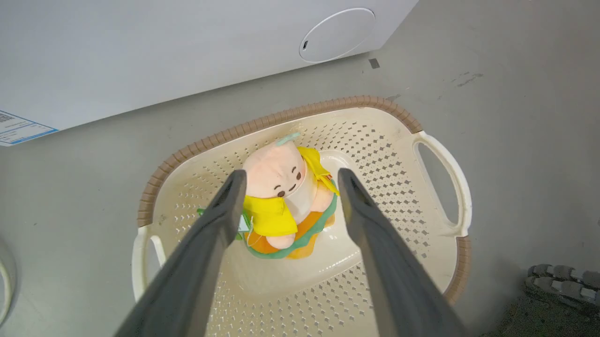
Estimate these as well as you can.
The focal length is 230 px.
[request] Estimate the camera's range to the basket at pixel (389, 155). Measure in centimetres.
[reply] 29 centimetres
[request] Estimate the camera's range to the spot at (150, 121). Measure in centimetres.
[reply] 37 centimetres
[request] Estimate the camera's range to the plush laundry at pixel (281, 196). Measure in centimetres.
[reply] 23 centimetres
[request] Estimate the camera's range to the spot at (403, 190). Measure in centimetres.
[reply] 29 centimetres
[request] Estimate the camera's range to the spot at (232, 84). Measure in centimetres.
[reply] 39 centimetres
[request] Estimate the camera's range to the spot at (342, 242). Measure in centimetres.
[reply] 33 centimetres
